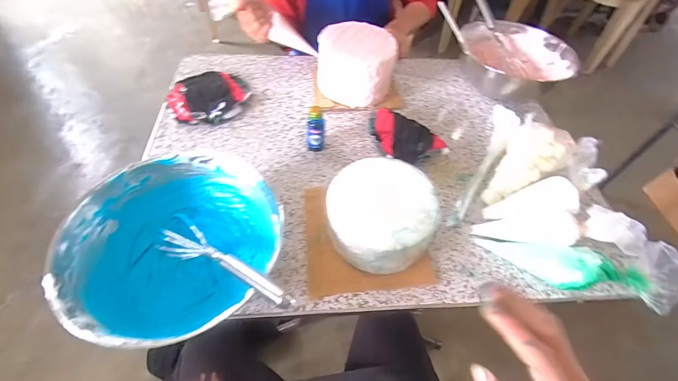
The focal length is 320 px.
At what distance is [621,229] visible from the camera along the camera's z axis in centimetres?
44.7

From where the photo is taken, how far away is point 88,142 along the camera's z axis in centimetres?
149.9

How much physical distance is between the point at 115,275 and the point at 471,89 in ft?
2.444

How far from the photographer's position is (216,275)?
0.411 metres

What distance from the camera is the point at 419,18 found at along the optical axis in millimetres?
932

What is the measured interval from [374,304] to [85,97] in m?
1.926

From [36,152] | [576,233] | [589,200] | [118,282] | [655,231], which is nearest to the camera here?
[118,282]

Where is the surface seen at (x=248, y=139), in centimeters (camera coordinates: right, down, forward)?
(-16.7, -9.3, 59.2)

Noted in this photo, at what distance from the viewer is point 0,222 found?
1511mm

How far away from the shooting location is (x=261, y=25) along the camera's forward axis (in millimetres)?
665

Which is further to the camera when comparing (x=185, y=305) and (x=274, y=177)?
(x=274, y=177)

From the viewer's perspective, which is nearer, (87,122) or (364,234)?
(364,234)

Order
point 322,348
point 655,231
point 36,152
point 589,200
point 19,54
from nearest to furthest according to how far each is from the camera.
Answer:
point 589,200, point 322,348, point 655,231, point 36,152, point 19,54

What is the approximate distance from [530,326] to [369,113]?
0.495 metres

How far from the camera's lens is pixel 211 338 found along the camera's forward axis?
641 mm

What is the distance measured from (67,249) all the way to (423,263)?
0.436 metres

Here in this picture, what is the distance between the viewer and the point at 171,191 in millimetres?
460

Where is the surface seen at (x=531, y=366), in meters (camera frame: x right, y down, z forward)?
(0.134, 0.122, 0.223)

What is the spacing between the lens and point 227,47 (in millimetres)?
1970

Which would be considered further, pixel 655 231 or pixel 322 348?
pixel 655 231

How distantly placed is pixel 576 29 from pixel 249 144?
2586 millimetres

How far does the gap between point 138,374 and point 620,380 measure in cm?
160.5

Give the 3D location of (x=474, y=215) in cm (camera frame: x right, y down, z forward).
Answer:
(21.8, 4.0, 51.9)
